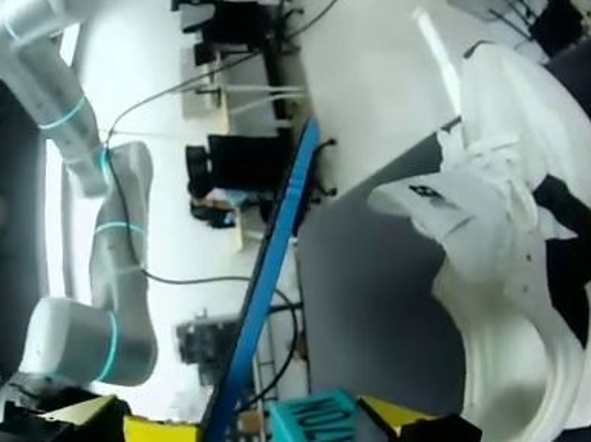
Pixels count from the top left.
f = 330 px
### Quick one: depth of point [181, 129]? A rough figure will do. Spell it out.
Eleven feet

### Looking at this photo, what's the depth of point [156, 282]? A rough figure will do. Spell it out.
Nine feet

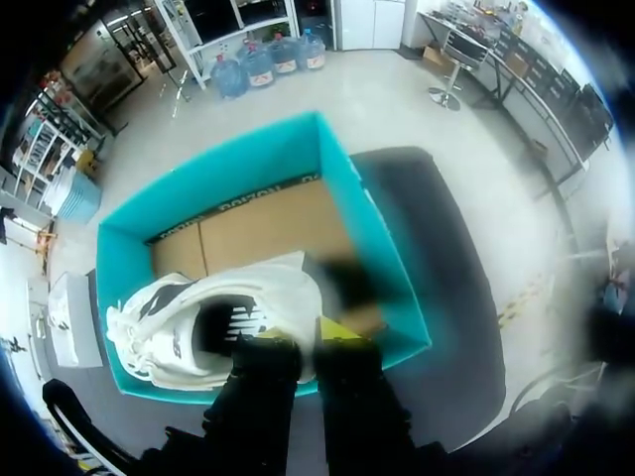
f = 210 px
### Quick one: depth of point [177, 155]? A rough figure will do. Spell it out.
Five feet

### Looking at this photo, what's the depth of point [239, 117]? A rough figure will do. Spell it out.
Five feet

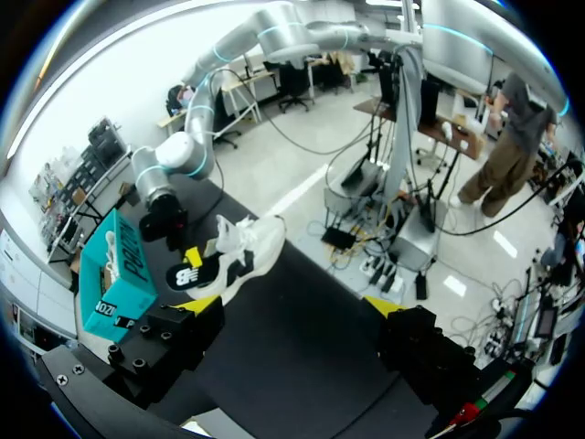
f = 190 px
### Quick one: depth of point [228, 109]? A rough figure will do. Spell it out.
Nine feet

### Looking at this photo, what's the depth of point [437, 221]? A rough figure will do. Spell it out.
Three feet

